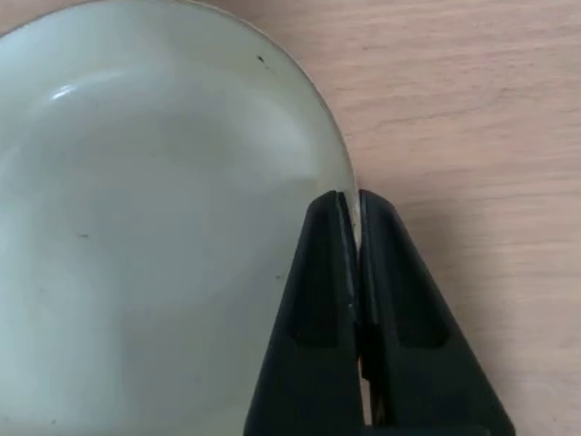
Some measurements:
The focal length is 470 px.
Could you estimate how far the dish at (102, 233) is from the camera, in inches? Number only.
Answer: 6.3
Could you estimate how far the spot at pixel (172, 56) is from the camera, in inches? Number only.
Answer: 6.1
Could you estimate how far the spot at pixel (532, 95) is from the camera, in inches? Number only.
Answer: 5.8
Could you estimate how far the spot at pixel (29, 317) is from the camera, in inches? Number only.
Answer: 6.2
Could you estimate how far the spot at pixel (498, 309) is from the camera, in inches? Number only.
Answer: 5.1
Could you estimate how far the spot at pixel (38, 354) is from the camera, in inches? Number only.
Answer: 6.1
